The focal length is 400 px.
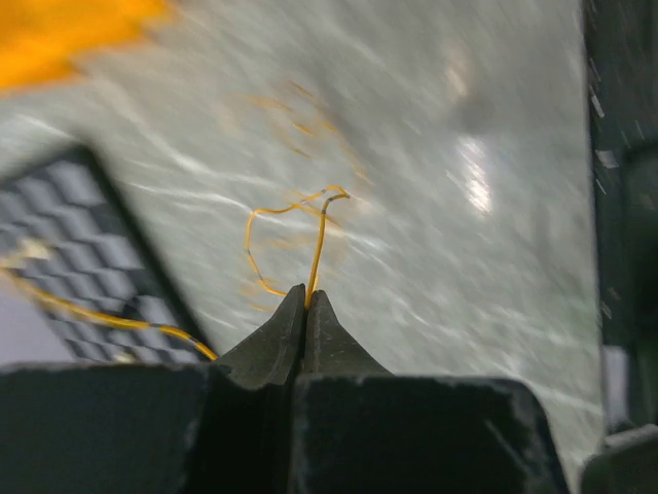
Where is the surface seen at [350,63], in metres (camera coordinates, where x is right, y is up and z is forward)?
(0.013, 0.104, 0.224)

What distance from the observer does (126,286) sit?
0.427 m

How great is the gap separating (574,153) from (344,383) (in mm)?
210

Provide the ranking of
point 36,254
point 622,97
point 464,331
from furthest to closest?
point 36,254 > point 464,331 > point 622,97

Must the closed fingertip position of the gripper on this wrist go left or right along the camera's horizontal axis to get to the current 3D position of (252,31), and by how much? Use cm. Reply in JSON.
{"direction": "left", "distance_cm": 3.9}

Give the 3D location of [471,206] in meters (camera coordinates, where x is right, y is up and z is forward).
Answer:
(0.083, 0.025, 0.233)

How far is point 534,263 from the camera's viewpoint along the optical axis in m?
0.233

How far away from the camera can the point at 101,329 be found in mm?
515

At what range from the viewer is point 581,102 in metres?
0.185

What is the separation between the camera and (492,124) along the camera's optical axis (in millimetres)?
206

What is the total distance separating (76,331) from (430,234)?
532mm

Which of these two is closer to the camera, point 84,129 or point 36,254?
point 84,129

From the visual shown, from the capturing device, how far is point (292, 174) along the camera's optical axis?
0.920ft

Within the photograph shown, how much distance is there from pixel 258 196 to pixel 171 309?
18.1 cm

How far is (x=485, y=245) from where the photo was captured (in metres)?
0.241

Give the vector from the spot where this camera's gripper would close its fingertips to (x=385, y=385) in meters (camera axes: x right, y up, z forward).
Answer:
(0.011, 0.006, -0.116)

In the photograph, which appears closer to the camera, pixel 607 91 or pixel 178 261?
pixel 607 91

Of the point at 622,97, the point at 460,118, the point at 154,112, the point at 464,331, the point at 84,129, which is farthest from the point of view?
the point at 84,129

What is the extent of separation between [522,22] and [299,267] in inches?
8.44

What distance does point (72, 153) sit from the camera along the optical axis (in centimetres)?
36.8

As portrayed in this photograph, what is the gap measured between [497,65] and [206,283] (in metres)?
0.308

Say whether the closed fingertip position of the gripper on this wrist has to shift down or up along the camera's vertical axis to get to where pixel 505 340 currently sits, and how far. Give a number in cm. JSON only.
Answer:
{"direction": "down", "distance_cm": 4.3}

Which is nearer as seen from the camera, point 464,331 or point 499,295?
point 499,295

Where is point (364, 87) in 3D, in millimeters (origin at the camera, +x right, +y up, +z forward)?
(21, 92, 228)

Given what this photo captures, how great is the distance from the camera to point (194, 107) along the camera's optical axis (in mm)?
290

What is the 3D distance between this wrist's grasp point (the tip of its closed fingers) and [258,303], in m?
0.229

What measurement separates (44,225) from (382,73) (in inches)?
16.47
